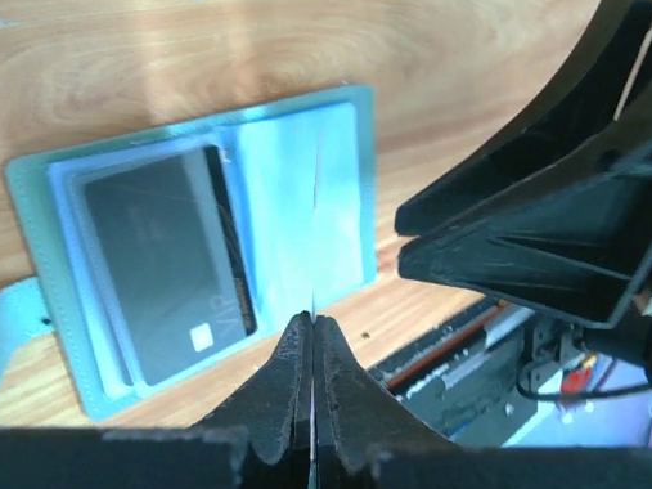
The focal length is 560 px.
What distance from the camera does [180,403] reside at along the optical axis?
241mm

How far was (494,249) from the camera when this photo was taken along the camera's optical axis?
20.1 cm

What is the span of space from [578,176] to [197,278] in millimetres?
143

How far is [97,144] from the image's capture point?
0.632ft

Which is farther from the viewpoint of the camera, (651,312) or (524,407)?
(524,407)

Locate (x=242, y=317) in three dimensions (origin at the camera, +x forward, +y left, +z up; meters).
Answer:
(0.239, 0.036, -0.032)

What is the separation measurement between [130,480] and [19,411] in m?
0.198

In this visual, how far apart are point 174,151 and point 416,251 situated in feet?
0.316

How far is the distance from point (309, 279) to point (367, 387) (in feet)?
0.559

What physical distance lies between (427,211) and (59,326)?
14.6cm

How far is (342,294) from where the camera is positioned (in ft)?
0.933

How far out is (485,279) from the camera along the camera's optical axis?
0.209m

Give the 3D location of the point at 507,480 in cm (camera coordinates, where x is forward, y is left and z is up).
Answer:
(3.1, -1.0, -1.3)

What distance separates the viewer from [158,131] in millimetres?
206

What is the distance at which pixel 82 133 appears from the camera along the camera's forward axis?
0.624ft

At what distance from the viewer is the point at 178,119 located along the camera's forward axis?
212mm

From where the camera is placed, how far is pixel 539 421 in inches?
19.67

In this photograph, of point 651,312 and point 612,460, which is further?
point 651,312

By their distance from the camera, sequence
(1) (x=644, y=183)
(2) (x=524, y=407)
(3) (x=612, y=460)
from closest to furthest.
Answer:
1. (3) (x=612, y=460)
2. (1) (x=644, y=183)
3. (2) (x=524, y=407)

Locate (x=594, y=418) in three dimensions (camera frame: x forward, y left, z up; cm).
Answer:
(60.1, -29.3, -19.0)

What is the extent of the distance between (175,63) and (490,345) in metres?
0.309

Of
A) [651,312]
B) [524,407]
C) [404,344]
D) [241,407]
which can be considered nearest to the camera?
[241,407]

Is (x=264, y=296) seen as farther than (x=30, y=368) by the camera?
Yes
